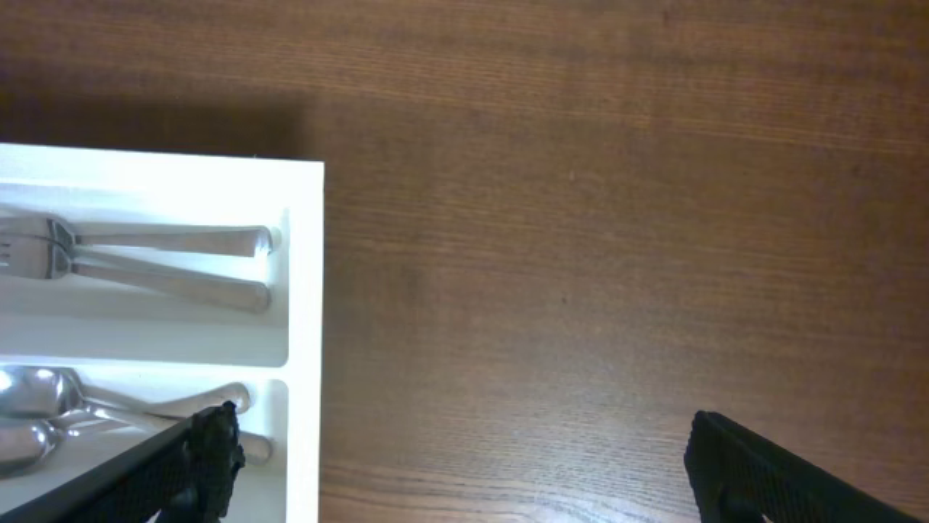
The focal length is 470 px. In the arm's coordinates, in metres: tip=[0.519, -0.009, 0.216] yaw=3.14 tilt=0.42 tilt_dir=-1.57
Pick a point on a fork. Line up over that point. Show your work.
Fork: at (37, 259)
Where the gripper would land: (462, 310)
Gap right in the picture ≈ -0.275 m
Gap up in the picture ≈ 0.033 m
Picture right, in the arm's axes = (cos(yaw), sin(yaw)) = (cos(3.14), sin(3.14)) = (-1.000, 0.002)
Picture up, in the arm's axes = (-sin(yaw), cos(yaw)) = (-0.002, -1.000)
Move = gap right · picture right + gap up · picture up = -0.275 · (-1.000, 0.002) + 0.033 · (-0.002, -1.000) = (0.275, -0.034) m
Target = tip + move = (0.519, -0.009) + (0.275, -0.034) = (0.794, -0.043) m
Length of the move = √(0.275² + (-0.034)²) = 0.277 m
Lined up already (within 0.02 m)? 0.277 ≥ 0.02, so no
